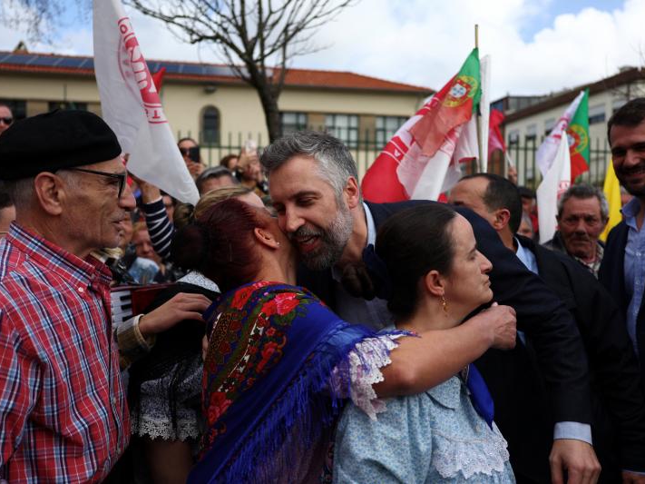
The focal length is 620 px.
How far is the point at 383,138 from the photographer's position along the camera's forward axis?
34157mm

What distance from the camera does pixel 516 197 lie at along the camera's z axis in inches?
153

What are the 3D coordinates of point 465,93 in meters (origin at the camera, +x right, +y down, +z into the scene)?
(1.32, -1.37, 5.68)

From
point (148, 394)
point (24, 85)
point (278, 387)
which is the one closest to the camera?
point (278, 387)

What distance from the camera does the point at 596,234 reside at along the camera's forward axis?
4819mm

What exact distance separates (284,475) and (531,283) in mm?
1129

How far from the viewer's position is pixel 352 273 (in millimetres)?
2257

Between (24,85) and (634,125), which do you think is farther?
(24,85)

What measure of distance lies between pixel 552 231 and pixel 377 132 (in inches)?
1146

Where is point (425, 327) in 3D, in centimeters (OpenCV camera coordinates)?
(32, 27, 193)

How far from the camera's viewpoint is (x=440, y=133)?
555 cm

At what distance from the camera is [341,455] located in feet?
5.64

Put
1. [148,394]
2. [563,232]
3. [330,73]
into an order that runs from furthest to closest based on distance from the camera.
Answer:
[330,73] > [563,232] > [148,394]

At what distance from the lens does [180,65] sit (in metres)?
33.6

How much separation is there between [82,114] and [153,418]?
106 centimetres

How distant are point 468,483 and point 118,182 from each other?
138 cm

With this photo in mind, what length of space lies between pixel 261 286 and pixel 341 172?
724 mm

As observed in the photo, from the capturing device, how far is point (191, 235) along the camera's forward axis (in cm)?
197

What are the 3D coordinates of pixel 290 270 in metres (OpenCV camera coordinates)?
(-0.11, 0.10, 2.13)

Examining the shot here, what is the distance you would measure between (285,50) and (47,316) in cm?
886

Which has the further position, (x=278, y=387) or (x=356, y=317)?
(x=356, y=317)

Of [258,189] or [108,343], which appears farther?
[258,189]

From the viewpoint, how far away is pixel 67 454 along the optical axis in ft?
5.55
